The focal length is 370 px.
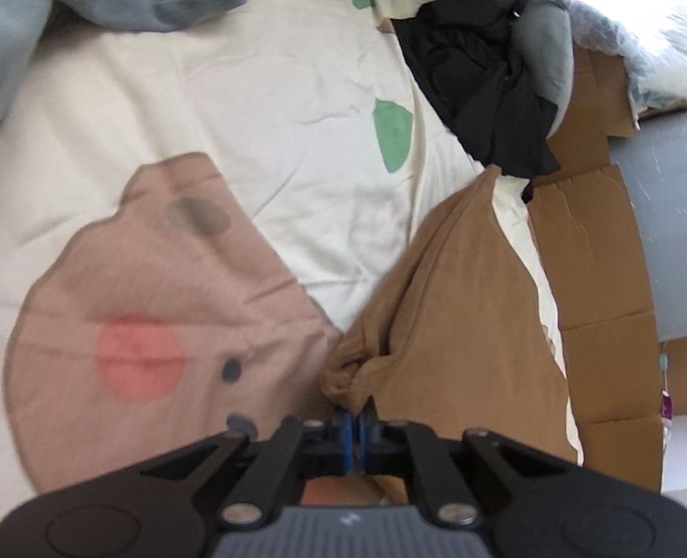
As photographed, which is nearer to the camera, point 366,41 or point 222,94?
point 222,94

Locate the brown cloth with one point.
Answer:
[453,317]

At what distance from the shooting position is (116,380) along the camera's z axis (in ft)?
0.38

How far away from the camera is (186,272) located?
5.82 inches

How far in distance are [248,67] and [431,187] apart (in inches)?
7.36

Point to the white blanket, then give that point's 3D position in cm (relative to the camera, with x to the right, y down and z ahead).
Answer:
(255, 118), at (-5.0, -9.3, 19.5)

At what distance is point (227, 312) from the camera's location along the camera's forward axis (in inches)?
6.23

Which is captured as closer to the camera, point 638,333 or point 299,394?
point 299,394

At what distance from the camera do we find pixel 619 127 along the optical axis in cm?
51.1

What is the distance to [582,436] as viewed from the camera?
59.6cm

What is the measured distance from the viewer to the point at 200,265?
0.16 m

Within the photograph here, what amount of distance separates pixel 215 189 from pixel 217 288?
1.91 inches

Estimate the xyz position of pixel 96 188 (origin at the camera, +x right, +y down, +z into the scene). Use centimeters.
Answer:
(-10.3, -4.1, 12.6)

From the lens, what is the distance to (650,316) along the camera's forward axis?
519 millimetres

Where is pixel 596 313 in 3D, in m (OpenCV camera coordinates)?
(0.498, 0.054, 0.599)

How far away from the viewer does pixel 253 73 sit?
201 mm

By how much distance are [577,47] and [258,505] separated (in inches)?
32.78

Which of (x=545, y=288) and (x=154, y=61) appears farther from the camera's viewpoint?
(x=545, y=288)
